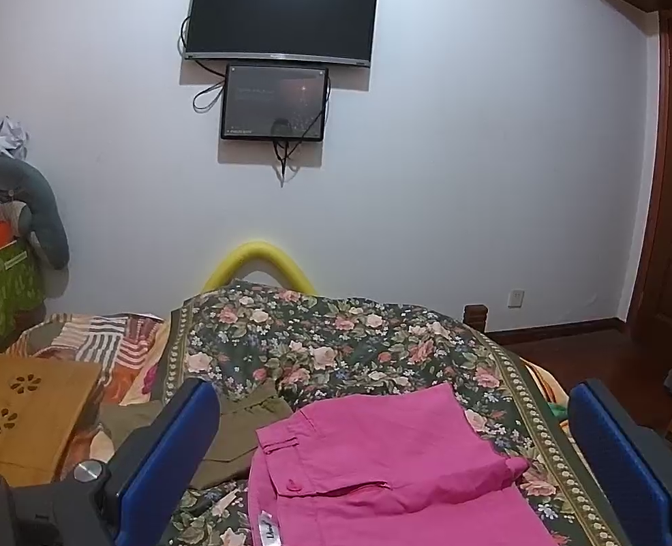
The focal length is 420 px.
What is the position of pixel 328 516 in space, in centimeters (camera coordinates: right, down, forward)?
(-1.6, 27.0, 41.0)

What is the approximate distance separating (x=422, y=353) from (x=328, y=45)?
1.249 m

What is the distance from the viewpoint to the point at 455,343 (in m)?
0.825

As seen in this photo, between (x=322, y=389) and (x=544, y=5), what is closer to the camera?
(x=322, y=389)

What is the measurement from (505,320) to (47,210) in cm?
224.2

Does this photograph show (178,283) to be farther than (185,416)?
Yes

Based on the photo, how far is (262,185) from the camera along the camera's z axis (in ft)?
5.439

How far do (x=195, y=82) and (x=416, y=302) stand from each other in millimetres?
1380

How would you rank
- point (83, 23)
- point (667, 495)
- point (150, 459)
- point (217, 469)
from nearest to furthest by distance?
point (667, 495) < point (150, 459) < point (217, 469) < point (83, 23)

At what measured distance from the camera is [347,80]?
62.36 inches

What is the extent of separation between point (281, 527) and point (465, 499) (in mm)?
229

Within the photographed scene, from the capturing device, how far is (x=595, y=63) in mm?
1720

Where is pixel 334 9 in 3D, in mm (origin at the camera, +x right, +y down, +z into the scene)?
(-35, -1035, 1419)

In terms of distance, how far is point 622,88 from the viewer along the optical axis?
1788 mm

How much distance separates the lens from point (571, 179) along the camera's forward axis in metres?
1.899

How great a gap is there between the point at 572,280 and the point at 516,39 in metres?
1.352

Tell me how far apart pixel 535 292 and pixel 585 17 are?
1568 millimetres

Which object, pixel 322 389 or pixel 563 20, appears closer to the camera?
pixel 322 389

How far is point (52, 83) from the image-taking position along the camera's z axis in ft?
4.453

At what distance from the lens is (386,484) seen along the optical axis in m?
0.456

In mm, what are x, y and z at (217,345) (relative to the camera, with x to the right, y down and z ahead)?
(-253, 152, 850)

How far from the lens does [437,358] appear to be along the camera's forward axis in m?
0.753

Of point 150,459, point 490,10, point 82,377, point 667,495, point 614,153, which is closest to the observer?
point 667,495
